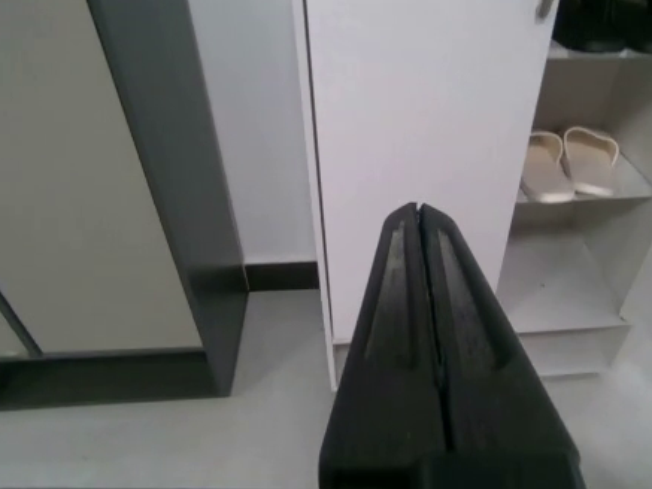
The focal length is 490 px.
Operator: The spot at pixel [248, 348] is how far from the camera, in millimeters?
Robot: around 809 millimeters
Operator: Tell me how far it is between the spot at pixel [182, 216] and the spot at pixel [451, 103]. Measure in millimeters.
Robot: around 329 millimeters
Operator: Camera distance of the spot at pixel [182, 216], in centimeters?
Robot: around 58.4 centimeters
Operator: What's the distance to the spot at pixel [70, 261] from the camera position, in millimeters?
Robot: around 569 millimeters
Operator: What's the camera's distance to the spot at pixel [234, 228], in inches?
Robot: around 32.0 inches
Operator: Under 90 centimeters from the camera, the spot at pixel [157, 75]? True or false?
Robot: true
